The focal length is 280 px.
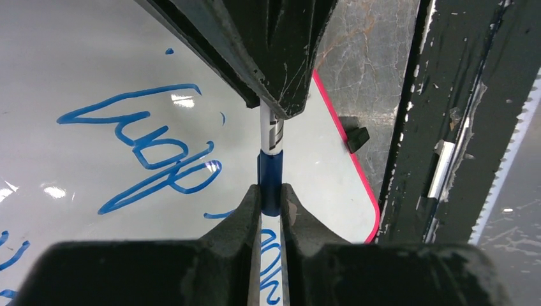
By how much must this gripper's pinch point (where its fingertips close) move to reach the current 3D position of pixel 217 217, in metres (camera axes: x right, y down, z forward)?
(-0.038, 0.026, 0.042)

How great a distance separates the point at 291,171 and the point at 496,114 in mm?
219

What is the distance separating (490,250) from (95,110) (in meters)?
0.445

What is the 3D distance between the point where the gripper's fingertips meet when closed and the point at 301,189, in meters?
0.087

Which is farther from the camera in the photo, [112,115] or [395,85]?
[395,85]

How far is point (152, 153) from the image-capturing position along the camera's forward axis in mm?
166

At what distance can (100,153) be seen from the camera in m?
0.151

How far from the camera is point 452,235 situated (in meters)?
0.336

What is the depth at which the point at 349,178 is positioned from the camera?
0.264 meters

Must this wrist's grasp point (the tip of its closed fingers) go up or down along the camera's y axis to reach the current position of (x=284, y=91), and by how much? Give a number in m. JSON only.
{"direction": "up", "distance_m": 0.040}

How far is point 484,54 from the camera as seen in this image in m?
0.251

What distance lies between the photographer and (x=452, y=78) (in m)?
0.261

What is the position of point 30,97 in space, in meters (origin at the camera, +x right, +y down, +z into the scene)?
(-0.119, -0.027, 0.134)

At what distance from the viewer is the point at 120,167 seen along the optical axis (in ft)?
0.514

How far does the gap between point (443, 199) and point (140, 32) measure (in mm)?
336

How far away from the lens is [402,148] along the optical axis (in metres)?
0.292

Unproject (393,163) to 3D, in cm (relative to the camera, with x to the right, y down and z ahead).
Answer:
(13.0, 1.0, 30.0)

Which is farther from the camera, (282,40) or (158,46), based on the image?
(158,46)

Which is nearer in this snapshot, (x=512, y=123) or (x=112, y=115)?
(x=112, y=115)

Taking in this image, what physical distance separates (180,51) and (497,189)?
1.166 ft

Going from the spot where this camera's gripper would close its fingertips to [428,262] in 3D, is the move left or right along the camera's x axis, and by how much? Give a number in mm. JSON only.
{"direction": "right", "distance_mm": 21}

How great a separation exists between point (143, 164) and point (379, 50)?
0.720ft

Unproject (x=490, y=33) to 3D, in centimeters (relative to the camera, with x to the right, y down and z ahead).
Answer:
(19.2, -10.8, 24.4)

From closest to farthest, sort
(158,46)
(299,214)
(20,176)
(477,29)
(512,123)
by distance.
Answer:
1. (299,214)
2. (20,176)
3. (158,46)
4. (477,29)
5. (512,123)

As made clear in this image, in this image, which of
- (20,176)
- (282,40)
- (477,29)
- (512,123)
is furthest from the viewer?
(512,123)

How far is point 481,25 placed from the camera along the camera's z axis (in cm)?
24.2

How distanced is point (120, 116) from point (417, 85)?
25.4 cm
